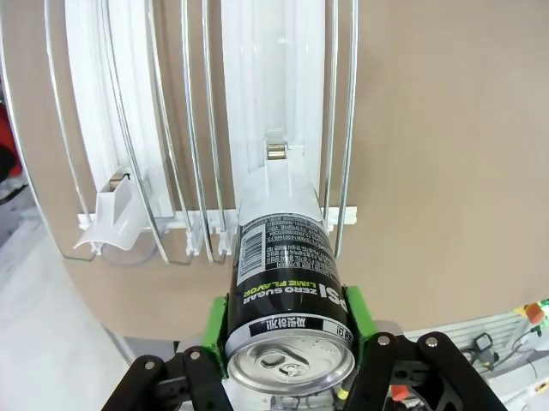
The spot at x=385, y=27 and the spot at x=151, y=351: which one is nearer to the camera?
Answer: The spot at x=385, y=27.
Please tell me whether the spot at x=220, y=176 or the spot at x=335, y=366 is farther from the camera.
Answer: The spot at x=220, y=176.
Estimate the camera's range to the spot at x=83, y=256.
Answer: Approximately 28.2 centimetres.
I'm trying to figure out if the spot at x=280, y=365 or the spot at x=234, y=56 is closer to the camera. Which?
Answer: The spot at x=280, y=365.
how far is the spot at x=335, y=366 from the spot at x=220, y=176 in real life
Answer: Approximately 16.4 centimetres.
